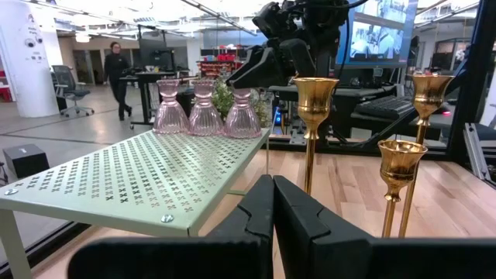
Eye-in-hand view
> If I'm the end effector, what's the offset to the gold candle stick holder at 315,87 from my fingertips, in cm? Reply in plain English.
3.6 centimetres right, 3.1 centimetres up and 8.2 centimetres forward from the fingertips.
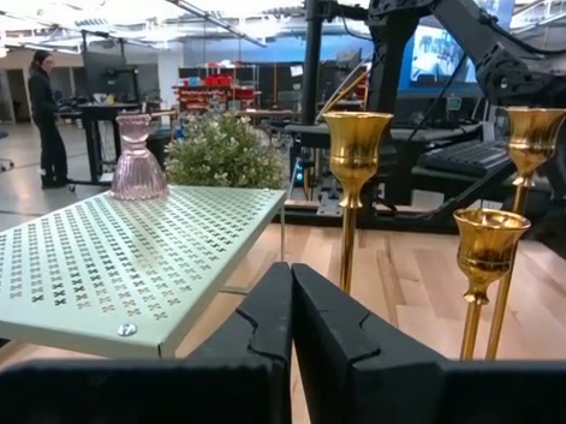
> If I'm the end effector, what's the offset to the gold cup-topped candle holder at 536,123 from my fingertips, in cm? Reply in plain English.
14.8 centimetres right, 2.8 centimetres up and 12.6 centimetres forward from the fingertips.
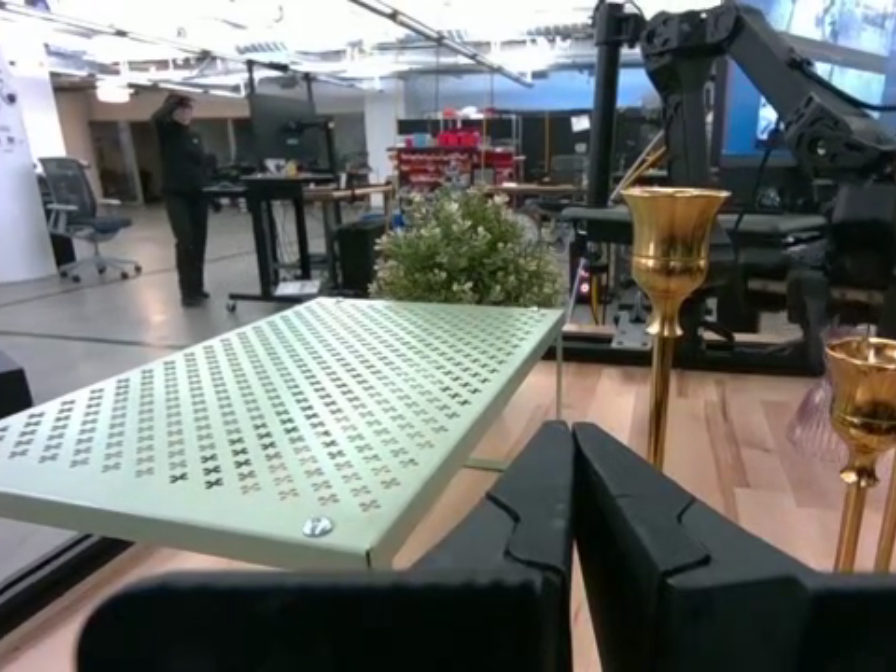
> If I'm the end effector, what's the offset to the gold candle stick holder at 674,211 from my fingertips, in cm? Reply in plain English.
3.5 centimetres right, 3.1 centimetres up and 7.8 centimetres forward from the fingertips.
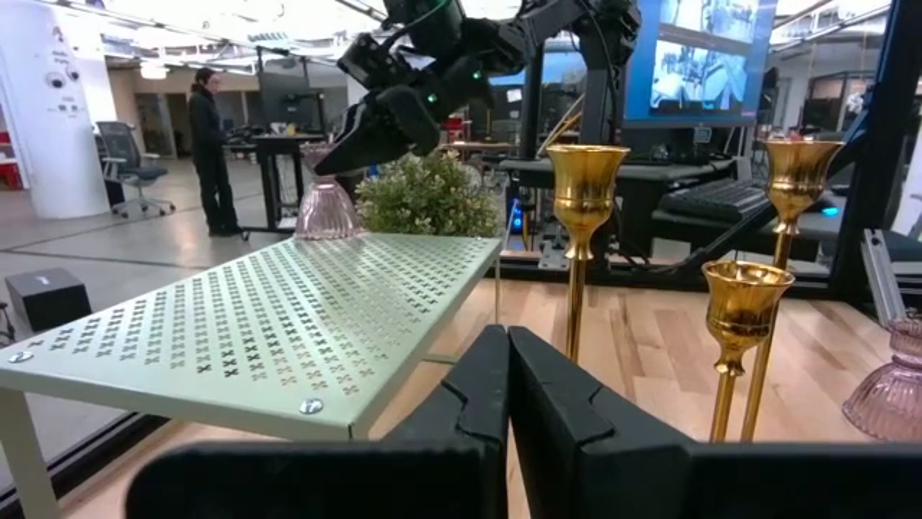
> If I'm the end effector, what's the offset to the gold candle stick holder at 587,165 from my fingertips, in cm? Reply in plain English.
3.5 centimetres right, 3.1 centimetres up and 7.9 centimetres forward from the fingertips.
